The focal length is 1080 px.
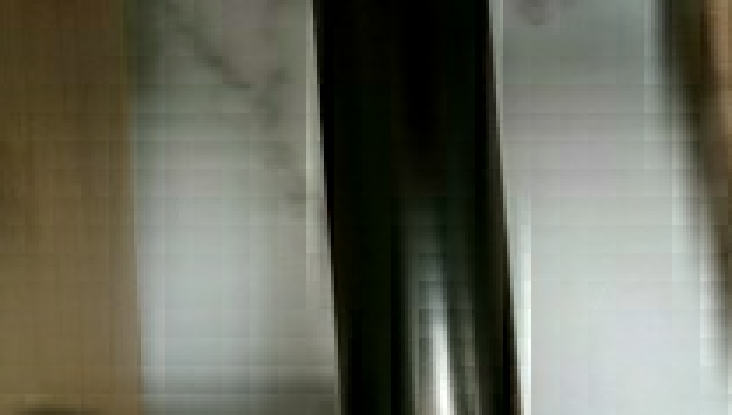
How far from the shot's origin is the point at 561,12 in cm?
21.5

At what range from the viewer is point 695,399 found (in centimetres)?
21.2

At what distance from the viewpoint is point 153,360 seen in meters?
0.22

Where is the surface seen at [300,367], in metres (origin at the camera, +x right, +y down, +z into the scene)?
(-0.013, 0.032, 0.217)

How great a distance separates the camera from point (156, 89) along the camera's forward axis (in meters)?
0.22

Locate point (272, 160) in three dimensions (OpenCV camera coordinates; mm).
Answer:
(-19, -10, 217)

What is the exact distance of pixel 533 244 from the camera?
21.5cm

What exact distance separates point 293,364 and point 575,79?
80 millimetres

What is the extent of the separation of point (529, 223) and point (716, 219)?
36 millimetres

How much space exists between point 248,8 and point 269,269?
0.05m

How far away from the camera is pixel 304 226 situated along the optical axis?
217 mm

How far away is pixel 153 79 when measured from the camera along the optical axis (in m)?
0.22

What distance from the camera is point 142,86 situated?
219mm

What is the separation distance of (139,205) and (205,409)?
0.140 feet

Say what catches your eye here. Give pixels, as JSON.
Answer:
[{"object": "bar", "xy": [413, 184]}]
